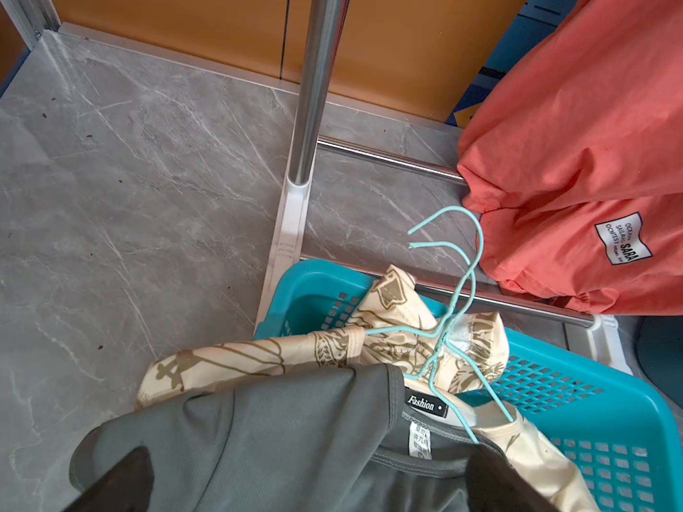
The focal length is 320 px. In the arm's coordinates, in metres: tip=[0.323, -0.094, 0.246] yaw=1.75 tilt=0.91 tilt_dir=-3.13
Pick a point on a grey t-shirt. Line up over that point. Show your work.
Grey t-shirt: pixel (285, 471)
Where the gripper would land: (273, 448)
Offset right in the picture ~ 0.008 m
Offset up in the picture ~ -0.013 m
Picture right, in the arm's axes = (cos(yaw), sin(yaw)) = (cos(1.75), sin(1.75)) = (-0.178, 0.984)
Picture up, in the arm's axes = (-sin(yaw), cos(yaw)) = (-0.984, -0.178)
Move = offset right * picture right + offset up * picture up = 0.008 * (-0.178, 0.984) + (-0.013) * (-0.984, -0.178) = (0.011, 0.010) m
Goal = tip + move = (0.323, -0.094) + (0.011, 0.010) = (0.334, -0.084) m
Length of the move = sqrt(0.011**2 + 0.010**2) = 0.015 m
Lined up before moving (within 0.02 m)? 0.015 < 0.02, so yes
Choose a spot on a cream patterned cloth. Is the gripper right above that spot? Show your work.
Cream patterned cloth: pixel (400, 306)
Where the gripper would land: (273, 448)
Offset right in the picture ~ 0.092 m
Offset up in the picture ~ 0.091 m
Picture right, in the arm's axes = (cos(yaw), sin(yaw)) = (cos(1.75), sin(1.75)) = (-0.178, 0.984)
Picture up, in the arm's axes = (-sin(yaw), cos(yaw)) = (-0.984, -0.178)
Move = offset right * picture right + offset up * picture up = 0.092 * (-0.178, 0.984) + 0.091 * (-0.984, -0.178) = (-0.106, 0.074) m
Goal = tip + move = (0.323, -0.094) + (-0.106, 0.074) = (0.217, -0.020) m
Length of the move = sqrt((-0.106)**2 + 0.074**2) = 0.129 m
Lined up (within 0.02 m)? 0.129 >= 0.02, so no
